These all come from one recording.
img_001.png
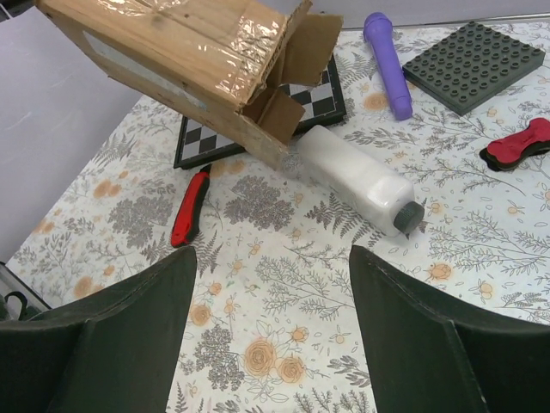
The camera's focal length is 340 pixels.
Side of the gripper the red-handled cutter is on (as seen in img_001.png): left
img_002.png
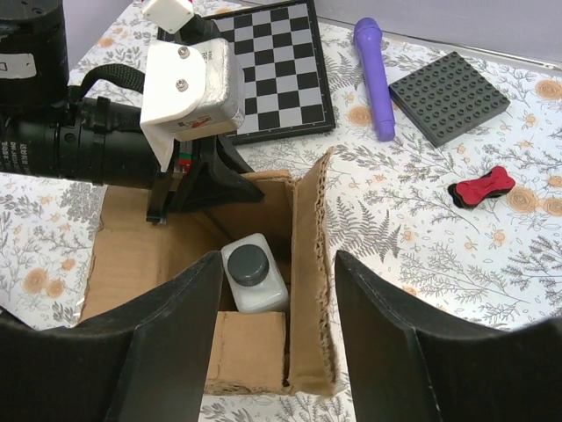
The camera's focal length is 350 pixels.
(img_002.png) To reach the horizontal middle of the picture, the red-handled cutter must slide left.
